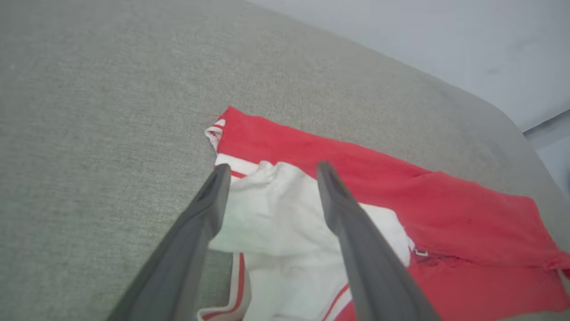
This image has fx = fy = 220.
* **the spot at x=439, y=61 distance from lens:** 63.3 cm
* **depth at the spot at x=232, y=75:** 22.7 cm
* **the spot at x=99, y=146 depth value:** 15.0 cm
* **depth of the spot at x=76, y=285:** 11.5 cm
* **depth of the spot at x=230, y=149:** 17.4 cm
* **the spot at x=462, y=191 z-depth:** 24.1 cm
* **depth to the spot at x=107, y=57:** 18.8 cm
